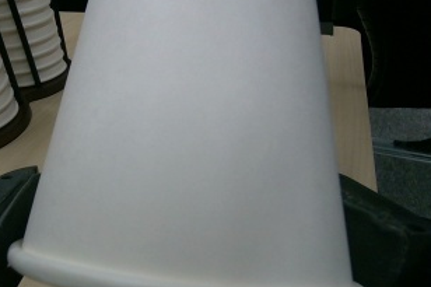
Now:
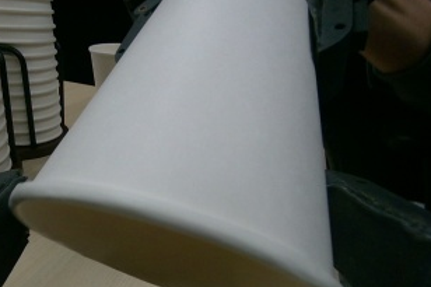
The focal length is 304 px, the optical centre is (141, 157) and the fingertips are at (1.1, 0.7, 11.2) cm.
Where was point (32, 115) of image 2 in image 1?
[31, 51]
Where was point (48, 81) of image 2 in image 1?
[40, 10]
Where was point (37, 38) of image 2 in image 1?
out of view
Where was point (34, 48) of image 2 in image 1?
out of view
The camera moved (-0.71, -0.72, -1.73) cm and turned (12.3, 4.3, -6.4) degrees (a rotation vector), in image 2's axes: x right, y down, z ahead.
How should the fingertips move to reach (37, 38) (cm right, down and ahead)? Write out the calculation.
In image 1: out of view, so can't triangulate
Depth by eye: about 29.4 cm
Right of the camera = (x - centre x) * depth / focal length = (37 - 141) * 29.4 / 304 = -10.1 cm
Down from the camera = (y - centre y) * depth / focal length = (38 - 157) * 29.4 / 304 = -11.5 cm
Offset = (right, down, depth) - fingertips = (-10.1, -11.5, 29.4) - (1.1, 0.7, 11.2) = (-11.2, -12.2, 18.2) cm
Between the fingers? no
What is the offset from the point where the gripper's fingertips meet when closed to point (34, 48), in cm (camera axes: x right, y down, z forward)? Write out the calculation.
In image 1: out of view, so can't triangulate
Depth by eye: about 29.5 cm
Right of the camera = (x - centre x) * depth / focal length = (34 - 141) * 29.5 / 304 = -10.4 cm
Down from the camera = (y - centre y) * depth / focal length = (48 - 157) * 29.5 / 304 = -10.6 cm
Offset = (right, down, depth) - fingertips = (-10.4, -10.6, 29.5) - (1.1, 0.7, 11.2) = (-11.5, -11.3, 18.3) cm
Between the fingers? no
